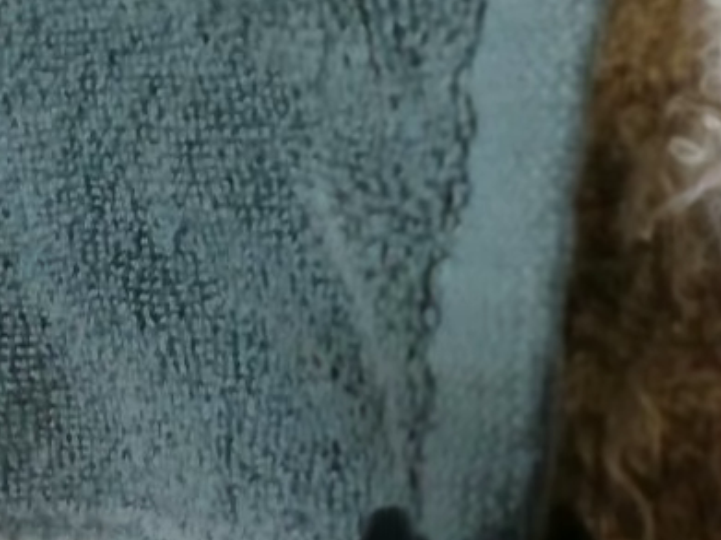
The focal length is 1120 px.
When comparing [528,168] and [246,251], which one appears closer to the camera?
[528,168]

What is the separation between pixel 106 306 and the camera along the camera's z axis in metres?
0.15

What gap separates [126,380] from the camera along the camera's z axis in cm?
15.4

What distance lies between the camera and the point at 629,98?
0.12m

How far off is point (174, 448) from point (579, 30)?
0.265 ft

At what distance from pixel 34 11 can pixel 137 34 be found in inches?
0.67

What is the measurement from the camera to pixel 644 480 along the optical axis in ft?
0.43

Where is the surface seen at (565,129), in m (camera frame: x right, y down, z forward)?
(0.019, -0.013, 0.107)

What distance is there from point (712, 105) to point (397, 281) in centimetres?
3.8

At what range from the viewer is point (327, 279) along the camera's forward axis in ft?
0.42

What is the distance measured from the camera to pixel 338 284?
126 millimetres

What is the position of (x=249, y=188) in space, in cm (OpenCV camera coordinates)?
(-1.3, -0.9, 13.1)

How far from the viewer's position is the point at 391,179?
4.64 inches

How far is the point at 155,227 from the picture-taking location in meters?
0.14

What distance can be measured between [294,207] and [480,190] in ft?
0.08

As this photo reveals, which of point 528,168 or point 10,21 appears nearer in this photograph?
point 528,168

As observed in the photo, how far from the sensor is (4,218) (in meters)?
0.16

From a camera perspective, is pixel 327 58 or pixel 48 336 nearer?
pixel 327 58

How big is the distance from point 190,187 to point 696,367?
0.206ft

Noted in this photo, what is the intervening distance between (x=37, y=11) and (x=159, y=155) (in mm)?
24

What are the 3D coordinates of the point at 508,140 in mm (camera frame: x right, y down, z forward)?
(14, -13, 110)
